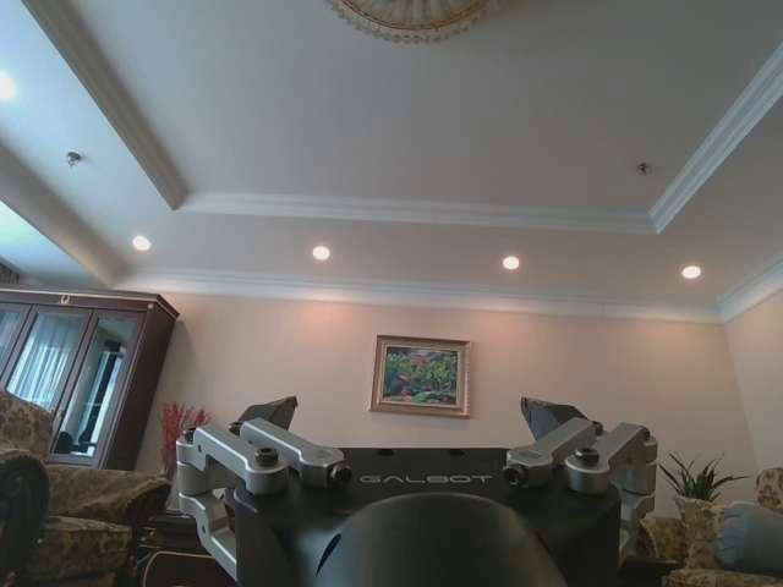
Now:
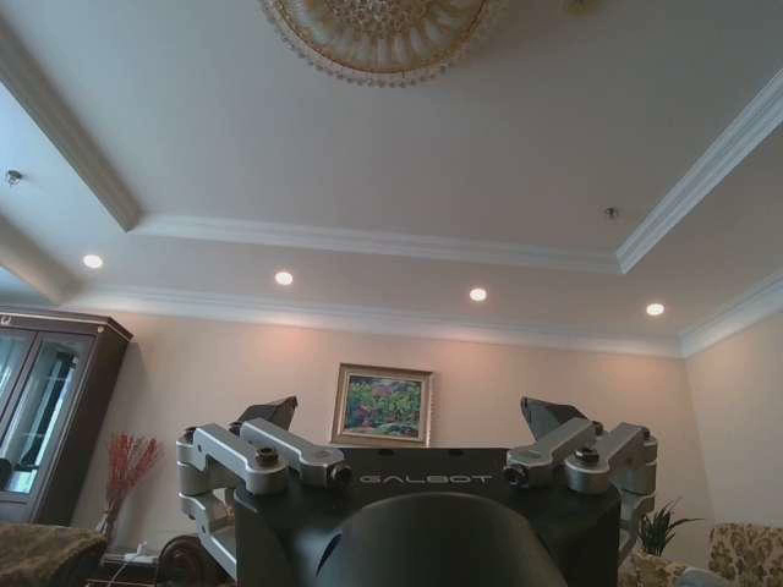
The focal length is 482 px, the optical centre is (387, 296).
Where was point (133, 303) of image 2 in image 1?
[180, 282]
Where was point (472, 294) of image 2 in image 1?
[505, 262]
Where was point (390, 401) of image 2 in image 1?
[427, 371]
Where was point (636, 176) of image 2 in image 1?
[669, 128]
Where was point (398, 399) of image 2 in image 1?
[435, 368]
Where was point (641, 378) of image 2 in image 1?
[679, 344]
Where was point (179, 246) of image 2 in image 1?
[222, 223]
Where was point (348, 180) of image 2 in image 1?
[383, 147]
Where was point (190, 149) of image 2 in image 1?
[233, 123]
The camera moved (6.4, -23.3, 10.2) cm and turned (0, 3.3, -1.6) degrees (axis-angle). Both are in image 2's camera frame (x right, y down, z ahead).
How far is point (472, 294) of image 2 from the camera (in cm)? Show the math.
Same point in image 1: (505, 262)
Lens distortion: small
Corrected for the turn = (505, 262) rotated by (0, -3.3, 1.6) degrees = (477, 265)
Disparity in y = 265 - 294 = -29 px
Pixels from centre = 265 - 296 = -31 px
Depth = (focal length * move down - pixels from centre * move ahead) / disparity = (482 * (-23.3) - (-31) * 10.2) / (-29) = (-11230.6 - (-316.2)) / (-29) = -10914.4 / (-29) = 376.4 cm
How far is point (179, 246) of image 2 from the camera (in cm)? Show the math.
Same point in image 1: (222, 223)
Lens distortion: small
Corrected for the turn = (222, 223) rotated by (0, -3.3, 1.6) degrees = (193, 216)
Disparity in y = 216 - 246 = -30 px
Pixels from centre = 216 - 296 = -80 px
Depth = (focal length * move down - pixels from centre * move ahead) / disparity = (482 * (-23.3) - (-80) * 10.2) / (-30) = (-11230.6 - (-816)) / (-30) = -10414.6 / (-30) = 347.2 cm
